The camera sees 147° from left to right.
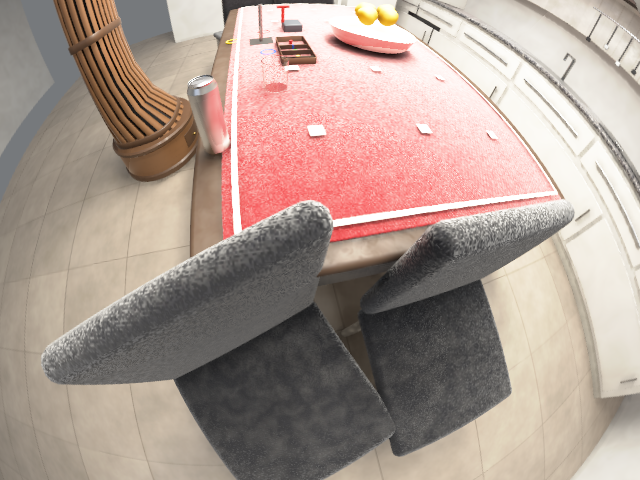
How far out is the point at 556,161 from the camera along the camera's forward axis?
4.093ft

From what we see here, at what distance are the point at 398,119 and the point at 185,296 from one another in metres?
0.65

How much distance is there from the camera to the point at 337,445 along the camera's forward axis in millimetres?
496

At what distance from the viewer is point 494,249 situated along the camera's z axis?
0.32m

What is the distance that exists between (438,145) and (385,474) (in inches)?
52.65

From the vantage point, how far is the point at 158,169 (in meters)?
1.27

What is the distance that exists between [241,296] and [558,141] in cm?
228.9

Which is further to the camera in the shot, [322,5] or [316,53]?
[322,5]

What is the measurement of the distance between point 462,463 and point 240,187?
1.56 metres

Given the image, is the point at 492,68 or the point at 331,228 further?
the point at 492,68

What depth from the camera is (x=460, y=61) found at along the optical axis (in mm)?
1887

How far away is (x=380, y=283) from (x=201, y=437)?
1.06 meters

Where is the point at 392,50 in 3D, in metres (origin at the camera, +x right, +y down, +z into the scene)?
(0.296, -0.774, 0.785)

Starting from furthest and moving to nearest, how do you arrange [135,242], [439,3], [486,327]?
1. [439,3]
2. [135,242]
3. [486,327]

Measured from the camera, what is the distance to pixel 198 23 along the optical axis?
7.892 ft

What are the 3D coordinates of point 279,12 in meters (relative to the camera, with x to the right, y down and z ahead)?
(-0.262, -1.472, 1.126)

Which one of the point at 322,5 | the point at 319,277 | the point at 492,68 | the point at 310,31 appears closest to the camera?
the point at 319,277

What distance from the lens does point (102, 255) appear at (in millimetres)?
1089

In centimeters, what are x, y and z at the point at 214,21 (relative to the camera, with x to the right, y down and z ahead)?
(-157.2, -325.6, 246.9)

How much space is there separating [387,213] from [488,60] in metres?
2.46

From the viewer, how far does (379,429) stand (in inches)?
20.50

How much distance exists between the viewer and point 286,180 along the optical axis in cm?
47.4
